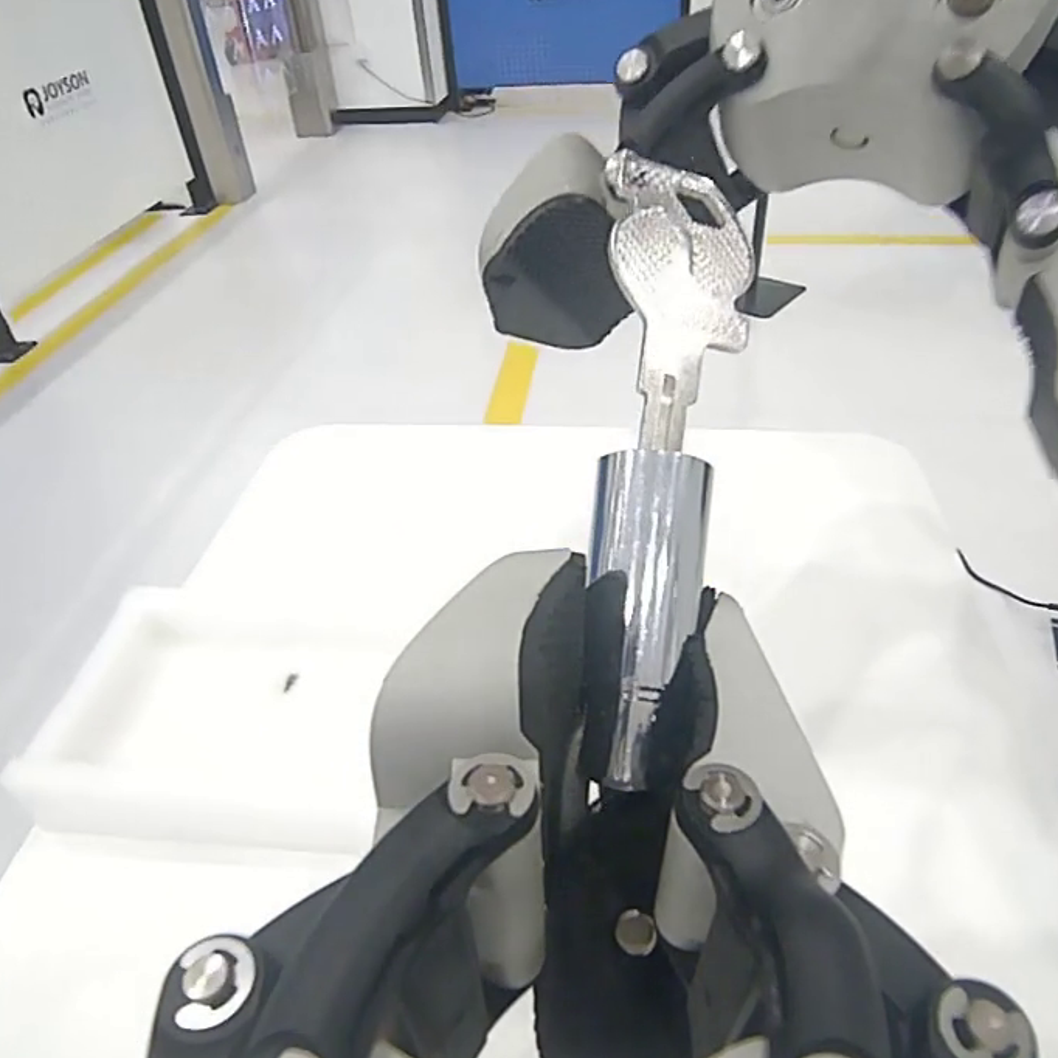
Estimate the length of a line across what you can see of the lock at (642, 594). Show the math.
True span ≈ 5.2 cm
Endpoints: (626, 780), (656, 449)
Span in the image = √((656 - 626)² + (780 - 449)²) = 332 px
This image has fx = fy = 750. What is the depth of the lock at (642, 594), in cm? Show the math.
Depth = focal length · true span / span in the image = 750 · 5.2 / 332 = 11.7 cm
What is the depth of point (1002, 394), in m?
1.946
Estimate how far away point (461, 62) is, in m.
4.446
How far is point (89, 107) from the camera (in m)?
2.626
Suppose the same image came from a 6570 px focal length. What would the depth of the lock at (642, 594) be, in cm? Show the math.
Depth = focal length · true span / span in the image = 6570 · 5.2 / 332 = 102.9 cm
